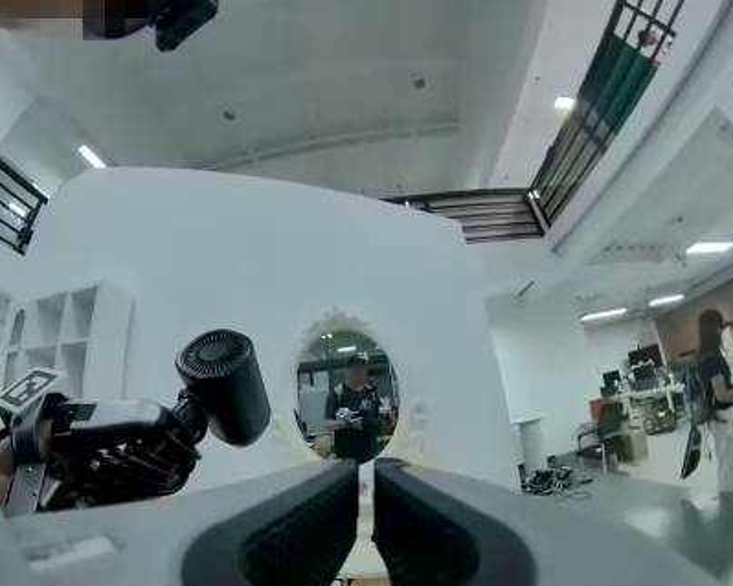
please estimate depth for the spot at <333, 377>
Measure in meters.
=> 1.155m or so.
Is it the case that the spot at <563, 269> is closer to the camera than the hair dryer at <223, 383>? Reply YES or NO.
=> NO
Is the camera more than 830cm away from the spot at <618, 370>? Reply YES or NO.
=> NO
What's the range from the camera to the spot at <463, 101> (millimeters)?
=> Estimated at 4321mm.
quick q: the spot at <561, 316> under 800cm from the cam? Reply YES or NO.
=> YES
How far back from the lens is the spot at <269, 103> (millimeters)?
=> It's about 4044mm away.
